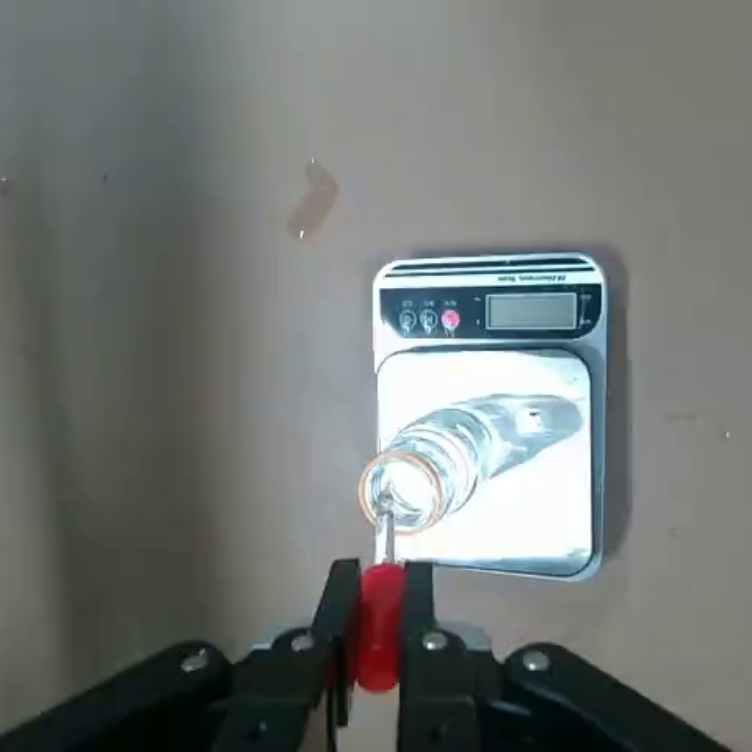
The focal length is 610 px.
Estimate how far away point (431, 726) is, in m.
0.079
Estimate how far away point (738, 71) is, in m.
0.338
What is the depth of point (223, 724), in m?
0.081
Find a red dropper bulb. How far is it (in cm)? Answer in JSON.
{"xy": [381, 627], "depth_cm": 13.4}
